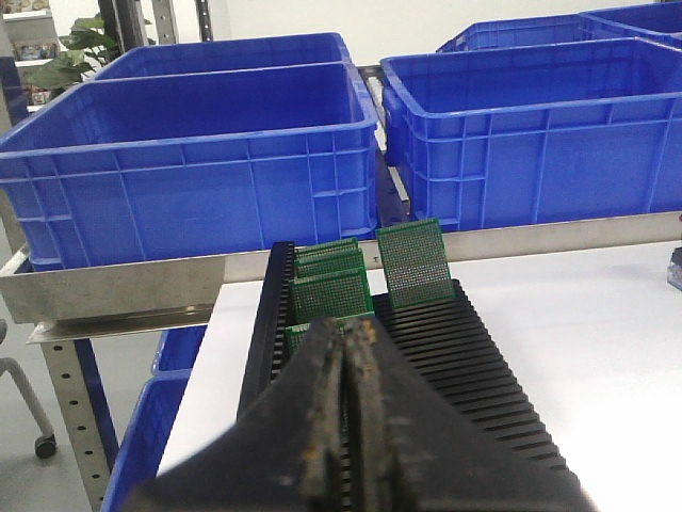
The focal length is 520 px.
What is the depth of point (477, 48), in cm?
180.1
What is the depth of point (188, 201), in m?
0.585
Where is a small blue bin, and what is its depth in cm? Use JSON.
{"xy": [306, 48], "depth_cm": 108.6}
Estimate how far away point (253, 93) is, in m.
0.827
